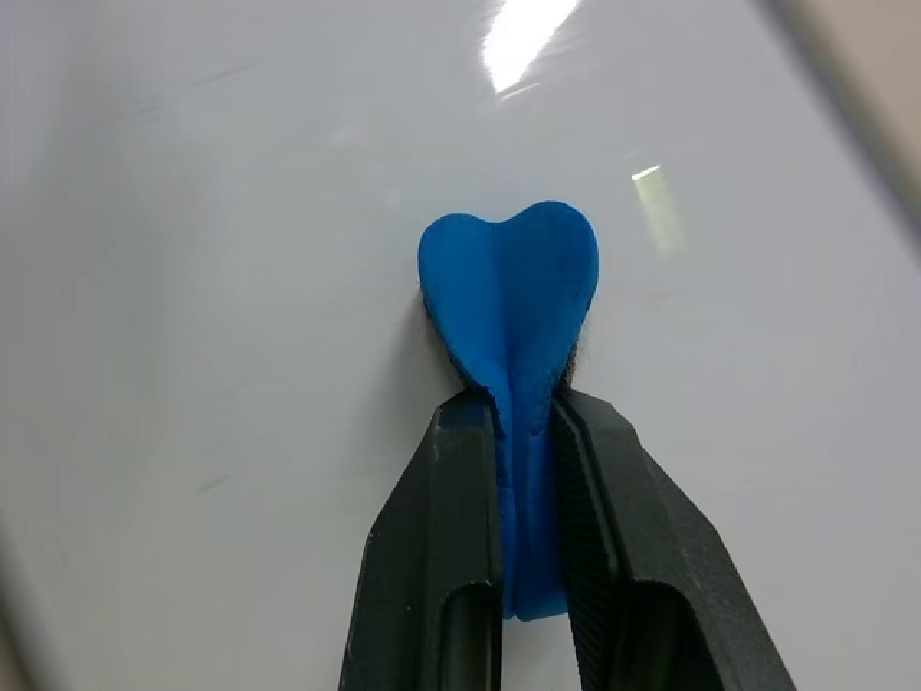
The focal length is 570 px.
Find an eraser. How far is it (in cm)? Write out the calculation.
Pixel: (511, 287)
Endpoints: (508, 219), (508, 615)
Size in the image = 615 − 219 = 396 px
Actual size ≈ 6.9 cm
Depth = focal length × actual size ÷ size in the image = 570 × 6.9 ÷ 396 = 9.9 cm
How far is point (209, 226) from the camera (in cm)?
12.7
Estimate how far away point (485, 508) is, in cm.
6.5
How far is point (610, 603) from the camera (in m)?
0.062
